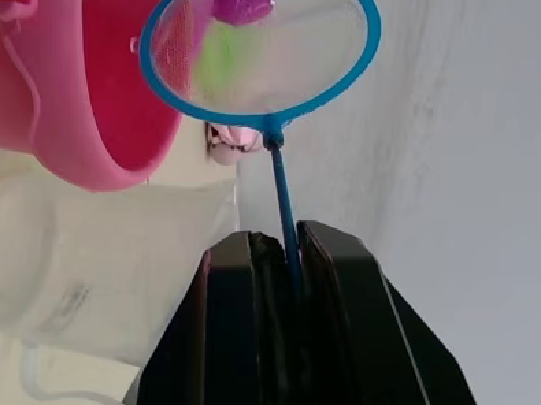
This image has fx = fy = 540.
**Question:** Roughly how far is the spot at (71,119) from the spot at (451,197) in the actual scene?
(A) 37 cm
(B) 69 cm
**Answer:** B

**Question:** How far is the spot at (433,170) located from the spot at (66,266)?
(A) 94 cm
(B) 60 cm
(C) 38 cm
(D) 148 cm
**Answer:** B

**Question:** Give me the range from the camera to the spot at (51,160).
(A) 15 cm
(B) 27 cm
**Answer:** A

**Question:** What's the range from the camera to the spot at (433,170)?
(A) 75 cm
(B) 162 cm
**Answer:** A

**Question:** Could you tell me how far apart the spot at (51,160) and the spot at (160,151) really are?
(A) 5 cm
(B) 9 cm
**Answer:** A

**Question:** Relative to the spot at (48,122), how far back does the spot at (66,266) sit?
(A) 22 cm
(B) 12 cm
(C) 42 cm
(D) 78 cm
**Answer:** B

